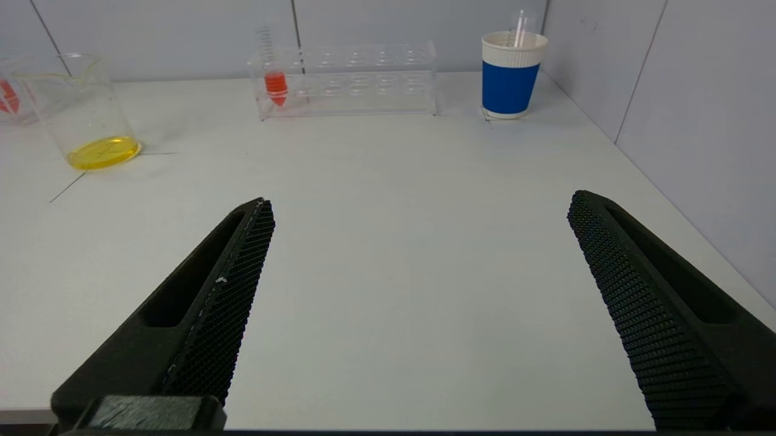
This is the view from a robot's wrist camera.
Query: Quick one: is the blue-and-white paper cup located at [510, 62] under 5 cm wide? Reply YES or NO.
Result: NO
